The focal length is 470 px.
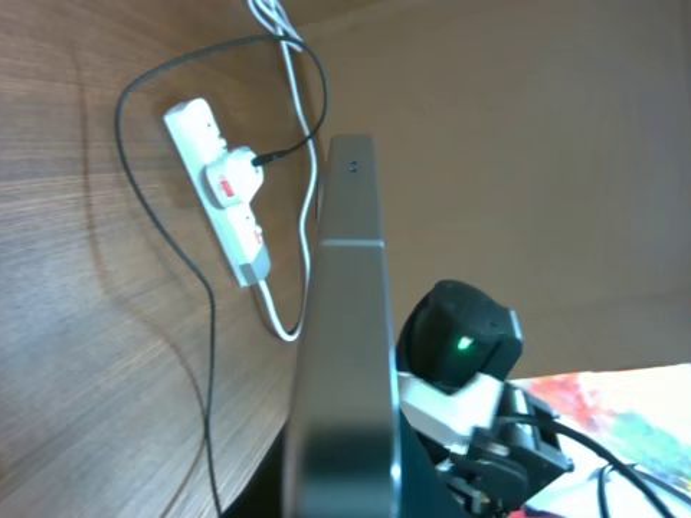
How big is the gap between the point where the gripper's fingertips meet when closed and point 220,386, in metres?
0.40

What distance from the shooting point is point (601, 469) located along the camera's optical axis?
348 mm

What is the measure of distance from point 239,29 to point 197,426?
52.2 cm

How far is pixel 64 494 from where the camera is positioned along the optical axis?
0.28 m

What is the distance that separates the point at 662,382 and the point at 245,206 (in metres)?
2.59

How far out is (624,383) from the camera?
93.93 inches

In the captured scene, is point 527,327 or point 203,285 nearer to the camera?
point 203,285

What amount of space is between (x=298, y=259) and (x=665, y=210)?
652 millimetres

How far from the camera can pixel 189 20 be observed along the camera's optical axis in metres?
0.52

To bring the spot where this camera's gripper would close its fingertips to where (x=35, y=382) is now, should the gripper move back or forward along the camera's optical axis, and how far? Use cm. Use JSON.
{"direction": "forward", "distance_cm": 18.1}

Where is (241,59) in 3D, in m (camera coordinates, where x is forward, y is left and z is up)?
(0.633, 0.142, 0.271)

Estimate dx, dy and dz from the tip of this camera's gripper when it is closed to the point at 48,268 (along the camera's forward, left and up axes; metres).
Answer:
(0.202, 0.190, 0.028)

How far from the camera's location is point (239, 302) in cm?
52.3

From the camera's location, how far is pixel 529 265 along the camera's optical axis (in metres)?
0.90

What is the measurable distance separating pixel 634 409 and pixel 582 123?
7.092 ft

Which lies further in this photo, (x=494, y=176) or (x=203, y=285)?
(x=494, y=176)

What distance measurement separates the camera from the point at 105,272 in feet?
1.12

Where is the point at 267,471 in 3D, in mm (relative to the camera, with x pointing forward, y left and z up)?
(73, 12, -34)

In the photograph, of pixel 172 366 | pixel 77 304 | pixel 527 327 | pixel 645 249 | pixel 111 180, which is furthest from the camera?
pixel 527 327

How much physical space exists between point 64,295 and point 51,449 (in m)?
0.10

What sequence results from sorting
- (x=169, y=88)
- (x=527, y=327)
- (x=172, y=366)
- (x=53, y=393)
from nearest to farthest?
(x=53, y=393)
(x=172, y=366)
(x=169, y=88)
(x=527, y=327)

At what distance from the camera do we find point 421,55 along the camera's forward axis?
85.6cm

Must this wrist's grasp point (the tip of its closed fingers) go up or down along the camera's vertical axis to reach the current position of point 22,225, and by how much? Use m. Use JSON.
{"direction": "up", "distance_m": 0.055}

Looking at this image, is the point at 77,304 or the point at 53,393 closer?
the point at 53,393

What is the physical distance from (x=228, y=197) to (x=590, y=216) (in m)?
0.69

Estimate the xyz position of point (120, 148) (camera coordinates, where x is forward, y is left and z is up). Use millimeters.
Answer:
(379, 184, 90)

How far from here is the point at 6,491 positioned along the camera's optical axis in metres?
0.25
